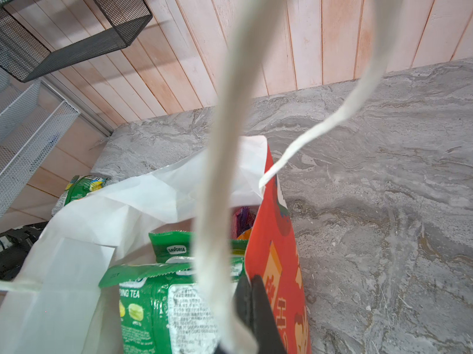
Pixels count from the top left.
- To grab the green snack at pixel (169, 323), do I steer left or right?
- left
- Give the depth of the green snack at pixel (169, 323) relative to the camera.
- approximately 139 mm
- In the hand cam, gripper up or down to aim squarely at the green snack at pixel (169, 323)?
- down
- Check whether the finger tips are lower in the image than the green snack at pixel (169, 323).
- no
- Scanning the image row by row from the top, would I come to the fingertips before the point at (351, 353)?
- yes
